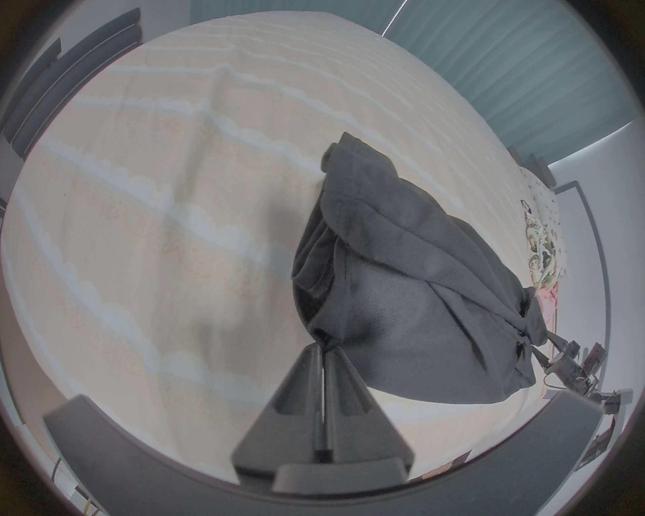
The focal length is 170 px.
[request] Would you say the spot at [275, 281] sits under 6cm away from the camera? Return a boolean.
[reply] false
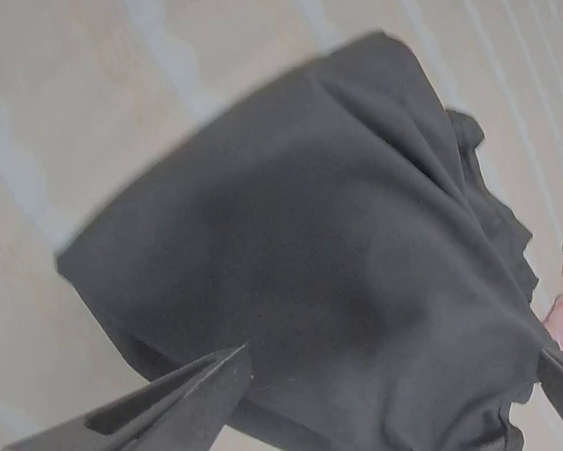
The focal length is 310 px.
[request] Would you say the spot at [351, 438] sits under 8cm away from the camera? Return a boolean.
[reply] false
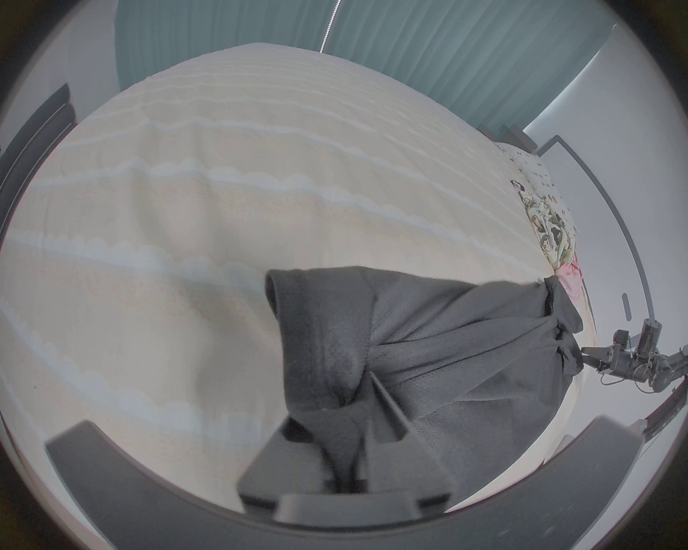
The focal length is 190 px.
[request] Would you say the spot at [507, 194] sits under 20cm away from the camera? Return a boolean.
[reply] false
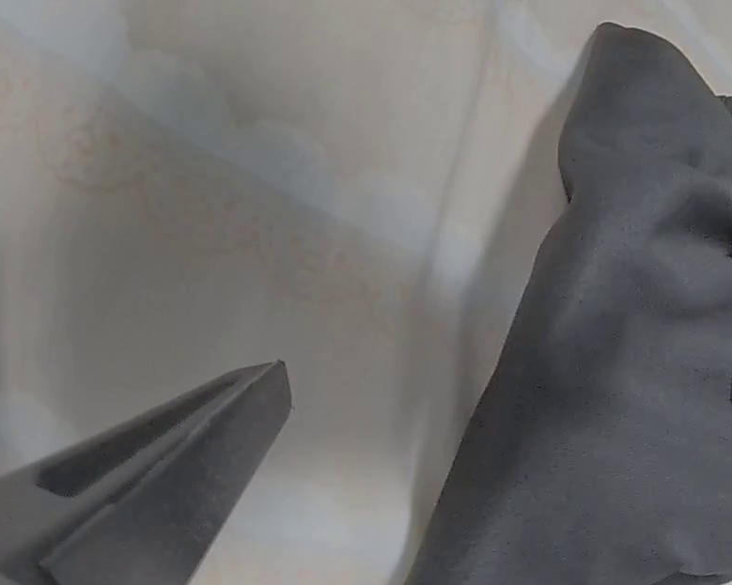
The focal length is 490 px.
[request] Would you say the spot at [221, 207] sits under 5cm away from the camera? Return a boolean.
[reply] false
